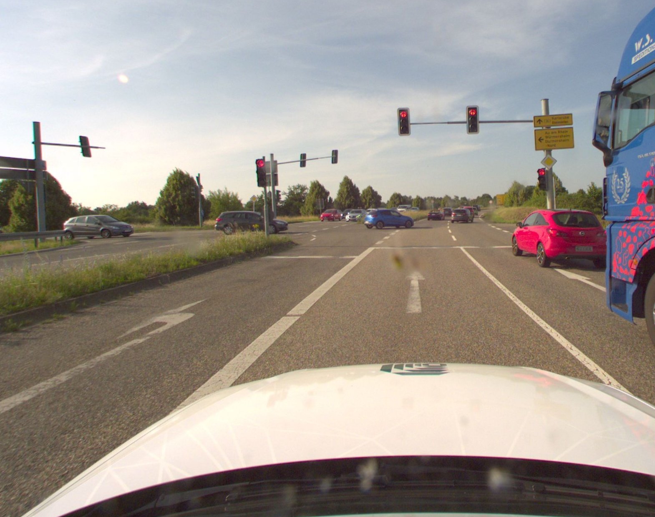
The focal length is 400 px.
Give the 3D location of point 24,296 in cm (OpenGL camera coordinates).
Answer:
(-447, -51, -733)

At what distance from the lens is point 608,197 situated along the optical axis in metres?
4.33

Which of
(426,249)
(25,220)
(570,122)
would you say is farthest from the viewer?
(25,220)

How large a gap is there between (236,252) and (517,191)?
65.0 metres

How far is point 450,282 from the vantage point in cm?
797

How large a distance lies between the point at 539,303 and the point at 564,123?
54.1 feet

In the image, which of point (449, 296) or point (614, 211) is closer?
point (614, 211)

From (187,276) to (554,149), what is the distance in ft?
59.1

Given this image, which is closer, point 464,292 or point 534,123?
point 464,292

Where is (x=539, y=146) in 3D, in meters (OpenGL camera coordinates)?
(10.96, 5.65, -18.80)

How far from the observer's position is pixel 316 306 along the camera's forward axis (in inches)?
269

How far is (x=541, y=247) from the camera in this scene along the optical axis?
9.40 metres

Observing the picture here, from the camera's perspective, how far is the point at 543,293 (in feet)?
21.9

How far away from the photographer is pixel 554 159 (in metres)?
18.7

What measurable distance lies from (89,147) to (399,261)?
27552 mm

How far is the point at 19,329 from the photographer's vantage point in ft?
21.1

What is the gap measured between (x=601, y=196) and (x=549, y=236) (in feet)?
16.0

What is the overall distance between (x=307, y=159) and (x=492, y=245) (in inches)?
1162

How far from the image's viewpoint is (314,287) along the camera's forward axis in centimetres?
842

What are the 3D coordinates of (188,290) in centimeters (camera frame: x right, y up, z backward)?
(-257, -57, -867)

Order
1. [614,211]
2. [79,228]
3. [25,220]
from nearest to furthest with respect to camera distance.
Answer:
[614,211] → [79,228] → [25,220]

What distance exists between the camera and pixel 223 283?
30.8 feet

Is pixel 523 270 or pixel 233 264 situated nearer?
pixel 523 270
